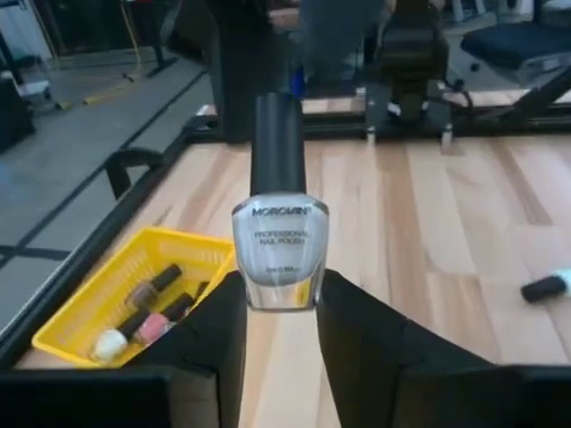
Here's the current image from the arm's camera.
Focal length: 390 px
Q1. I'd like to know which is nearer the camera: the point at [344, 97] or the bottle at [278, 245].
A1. The bottle at [278, 245] is closer to the camera.

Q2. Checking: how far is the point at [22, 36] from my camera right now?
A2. Roughly 3.813 m from the viewpoint.

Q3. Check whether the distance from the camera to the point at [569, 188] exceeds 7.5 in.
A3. yes

